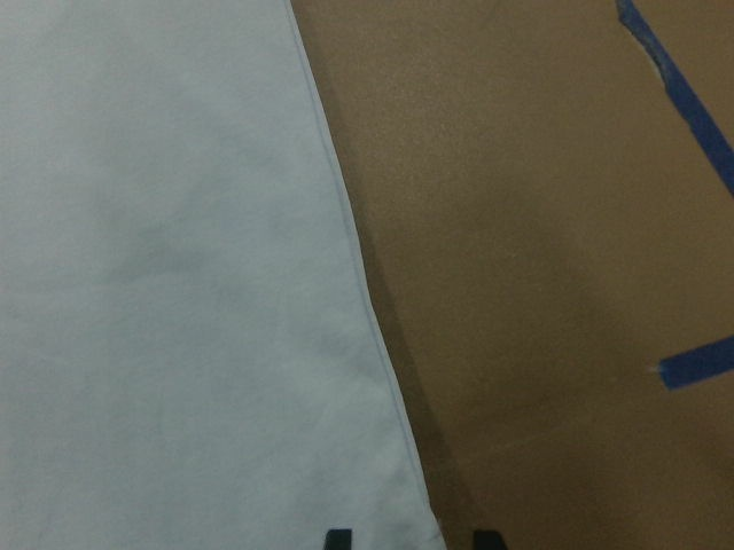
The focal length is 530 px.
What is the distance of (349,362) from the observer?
0.606 feet

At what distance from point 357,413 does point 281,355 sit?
0.034m

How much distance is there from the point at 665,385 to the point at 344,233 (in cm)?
12.2

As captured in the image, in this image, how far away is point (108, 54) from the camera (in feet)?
0.819

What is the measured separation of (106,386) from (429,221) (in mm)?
133

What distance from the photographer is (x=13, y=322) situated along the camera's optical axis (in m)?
0.205

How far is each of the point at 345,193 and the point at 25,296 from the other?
0.132 metres

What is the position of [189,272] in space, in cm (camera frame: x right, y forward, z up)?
(-6.9, 20.4, 0.0)

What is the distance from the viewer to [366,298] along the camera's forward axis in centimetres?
19.3

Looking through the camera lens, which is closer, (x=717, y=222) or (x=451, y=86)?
(x=717, y=222)

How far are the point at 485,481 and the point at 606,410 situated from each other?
0.045 metres

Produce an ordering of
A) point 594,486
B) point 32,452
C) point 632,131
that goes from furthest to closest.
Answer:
point 632,131 > point 32,452 > point 594,486

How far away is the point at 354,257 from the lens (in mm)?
199

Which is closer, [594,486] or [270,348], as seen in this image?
[594,486]

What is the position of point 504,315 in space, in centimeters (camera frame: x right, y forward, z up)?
(4.8, 18.6, -1.5)

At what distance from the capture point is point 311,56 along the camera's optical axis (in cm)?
23.8

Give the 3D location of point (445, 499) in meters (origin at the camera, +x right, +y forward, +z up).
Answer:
(0.024, 0.167, -0.071)

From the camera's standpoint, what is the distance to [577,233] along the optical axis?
19.4cm

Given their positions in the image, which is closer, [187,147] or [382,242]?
[382,242]

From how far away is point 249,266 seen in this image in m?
0.202

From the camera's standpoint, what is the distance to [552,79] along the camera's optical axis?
0.721 ft

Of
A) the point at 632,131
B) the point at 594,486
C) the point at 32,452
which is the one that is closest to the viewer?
the point at 594,486

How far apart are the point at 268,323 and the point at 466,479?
86 millimetres
